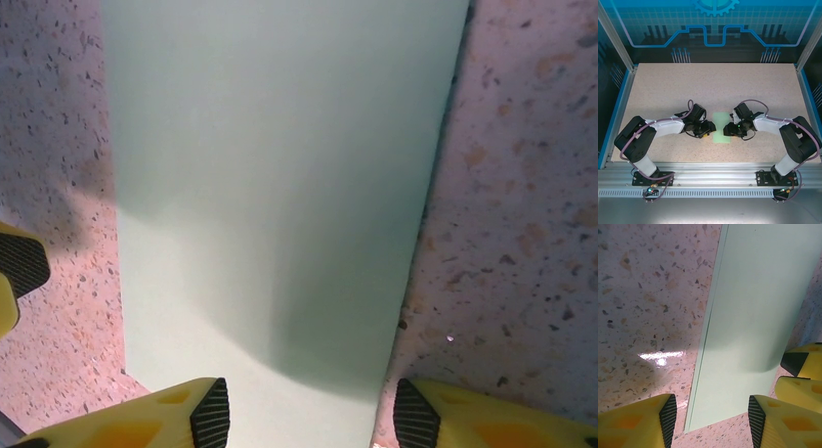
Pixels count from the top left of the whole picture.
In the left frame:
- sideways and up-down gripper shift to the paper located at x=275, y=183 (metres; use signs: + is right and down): (-0.01, -0.04)
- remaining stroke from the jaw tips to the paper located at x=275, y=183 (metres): 0.02
